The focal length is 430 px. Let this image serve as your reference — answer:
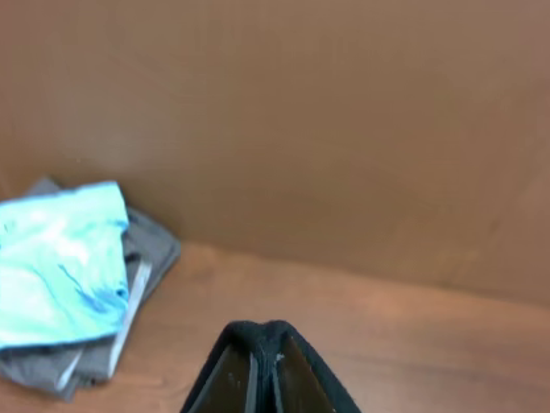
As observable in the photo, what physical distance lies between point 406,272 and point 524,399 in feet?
0.86

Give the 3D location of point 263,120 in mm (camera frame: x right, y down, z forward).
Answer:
(-16, -115, 572)

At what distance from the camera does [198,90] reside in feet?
1.79

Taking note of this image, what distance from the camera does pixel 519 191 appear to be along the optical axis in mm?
622

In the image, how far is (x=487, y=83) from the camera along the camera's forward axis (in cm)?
50.0

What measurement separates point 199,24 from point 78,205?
317mm

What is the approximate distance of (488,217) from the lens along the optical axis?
0.67m

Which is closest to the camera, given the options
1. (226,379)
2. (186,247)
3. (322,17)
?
(226,379)

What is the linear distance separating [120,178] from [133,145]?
0.08 meters

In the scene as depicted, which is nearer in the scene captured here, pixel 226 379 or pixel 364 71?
pixel 226 379

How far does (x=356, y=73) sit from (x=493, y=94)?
16.5 centimetres

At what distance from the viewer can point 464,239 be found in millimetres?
709

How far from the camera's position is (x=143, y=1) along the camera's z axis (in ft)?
1.54

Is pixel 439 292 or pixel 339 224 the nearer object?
pixel 339 224

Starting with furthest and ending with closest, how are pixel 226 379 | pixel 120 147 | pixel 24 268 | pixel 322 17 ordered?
pixel 120 147, pixel 24 268, pixel 322 17, pixel 226 379

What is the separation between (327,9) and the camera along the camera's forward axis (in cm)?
45.5

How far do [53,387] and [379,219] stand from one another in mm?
517

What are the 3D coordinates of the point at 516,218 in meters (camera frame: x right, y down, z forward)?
(0.370, 0.018, 0.661)

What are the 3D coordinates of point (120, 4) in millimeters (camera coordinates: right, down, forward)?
(-174, -228, 473)

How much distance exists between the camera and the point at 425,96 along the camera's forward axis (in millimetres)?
521

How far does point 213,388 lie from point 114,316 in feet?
1.75

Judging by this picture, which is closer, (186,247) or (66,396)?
(66,396)

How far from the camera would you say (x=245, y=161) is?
0.63 meters
